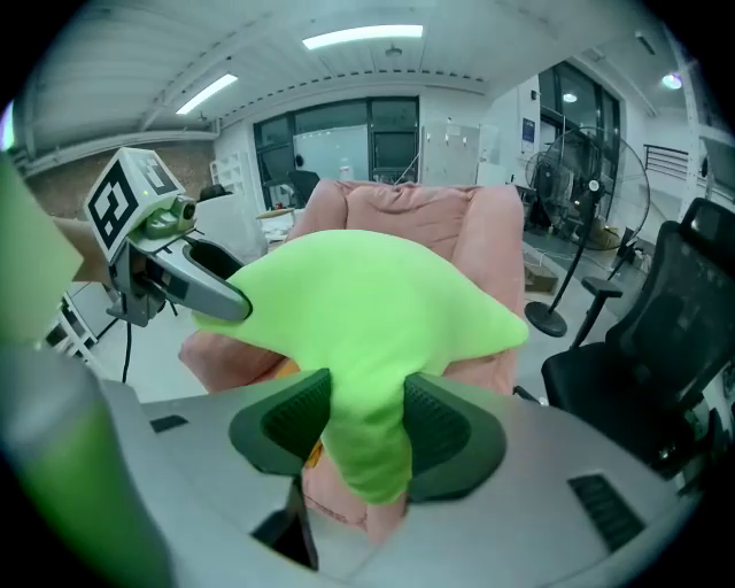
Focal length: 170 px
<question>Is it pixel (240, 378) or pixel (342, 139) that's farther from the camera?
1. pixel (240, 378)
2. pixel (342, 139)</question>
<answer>2</answer>
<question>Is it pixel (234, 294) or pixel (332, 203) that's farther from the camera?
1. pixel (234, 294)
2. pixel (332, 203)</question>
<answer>2</answer>
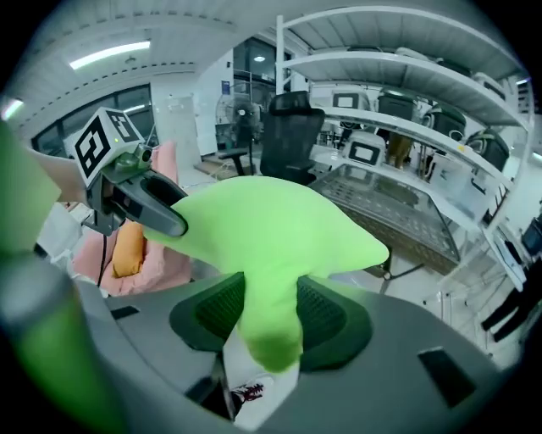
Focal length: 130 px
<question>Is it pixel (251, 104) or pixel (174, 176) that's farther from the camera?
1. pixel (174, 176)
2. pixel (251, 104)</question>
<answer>2</answer>
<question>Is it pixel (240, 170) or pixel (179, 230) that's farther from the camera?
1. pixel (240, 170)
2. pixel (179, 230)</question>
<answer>1</answer>
